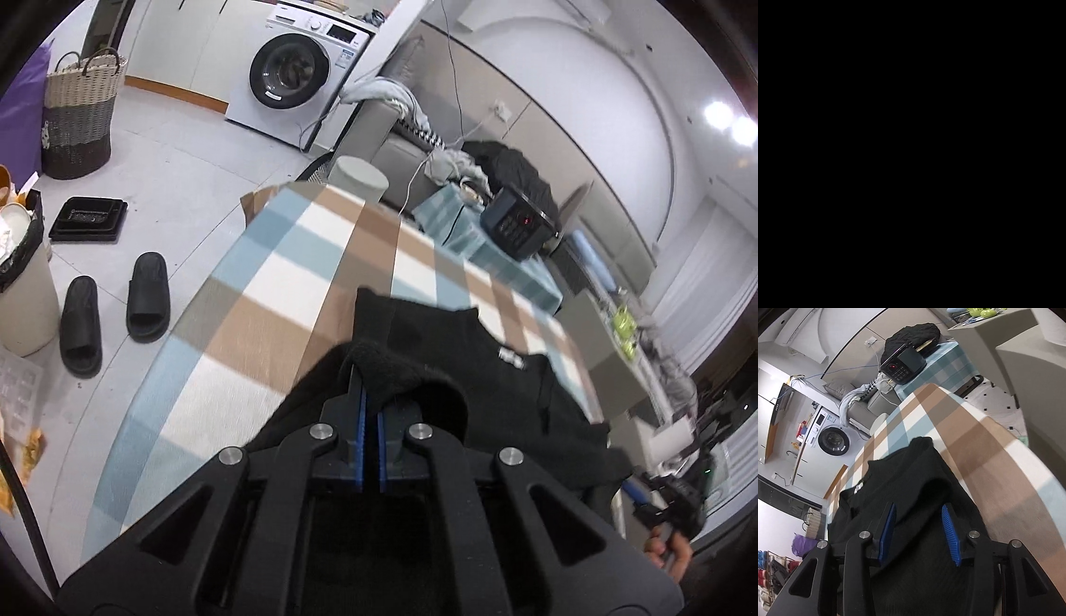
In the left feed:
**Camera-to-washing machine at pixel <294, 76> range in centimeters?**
144.2 cm.

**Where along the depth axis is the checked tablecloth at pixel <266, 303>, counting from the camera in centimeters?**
26.1 cm.

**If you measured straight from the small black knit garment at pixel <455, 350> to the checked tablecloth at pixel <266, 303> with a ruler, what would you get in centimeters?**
22.2 cm.

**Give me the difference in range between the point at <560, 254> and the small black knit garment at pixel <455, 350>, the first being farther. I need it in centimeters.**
224.4 cm.

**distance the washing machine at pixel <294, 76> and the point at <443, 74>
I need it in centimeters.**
123.4 cm.

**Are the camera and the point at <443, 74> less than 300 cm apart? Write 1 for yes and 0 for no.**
1

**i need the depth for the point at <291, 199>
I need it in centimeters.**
39.7 cm.

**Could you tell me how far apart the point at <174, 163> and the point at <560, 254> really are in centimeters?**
333.1 cm.

